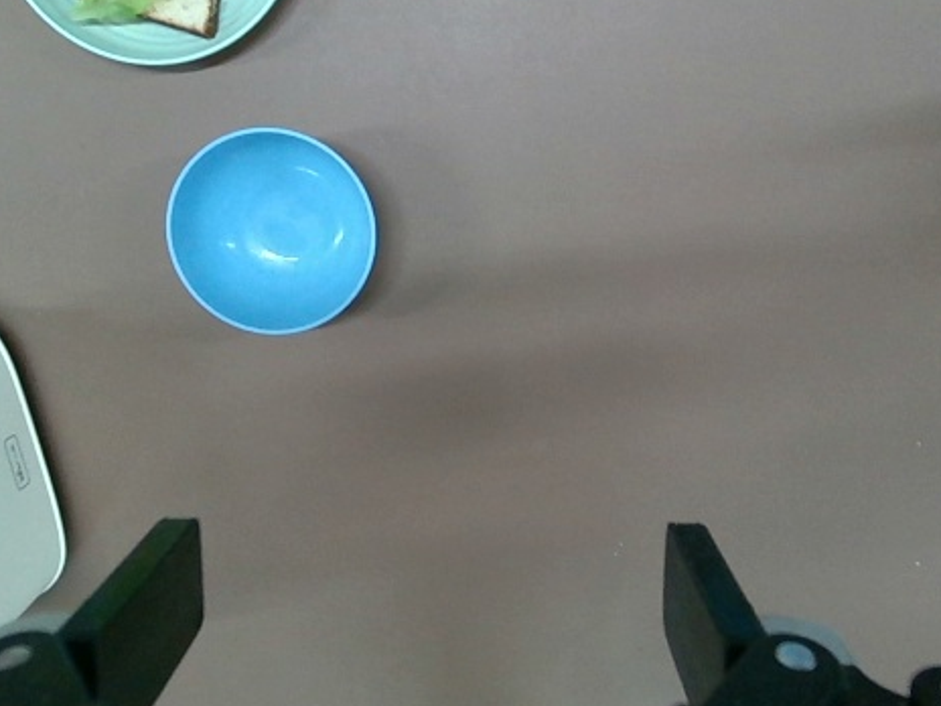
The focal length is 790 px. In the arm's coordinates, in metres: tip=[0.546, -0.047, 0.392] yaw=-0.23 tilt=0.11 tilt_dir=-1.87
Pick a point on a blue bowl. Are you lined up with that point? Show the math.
Blue bowl: pixel (270, 224)
Where the gripper would land: (476, 220)
Gap right in the image ≈ -0.142 m
Gap up in the image ≈ 0.003 m
Image right, in the arm's axes = (cos(yaw), sin(yaw)) = (cos(-0.23), sin(-0.23)) = (0.974, -0.228)
Image up, in the arm's axes = (-sin(yaw), cos(yaw)) = (0.228, 0.974)
Move = gap right * image right + gap up * image up = -0.142 * (0.974, -0.228) + 0.003 * (0.228, 0.974) = (-0.138, 0.035) m
Goal = tip + move = (0.546, -0.047) + (-0.138, 0.035) = (0.408, -0.012) m
Length of the move = sqrt((-0.138)^2 + 0.035^2) = 0.142 m
Lined up (within 0.02 m)? 0.142 >= 0.02, so no
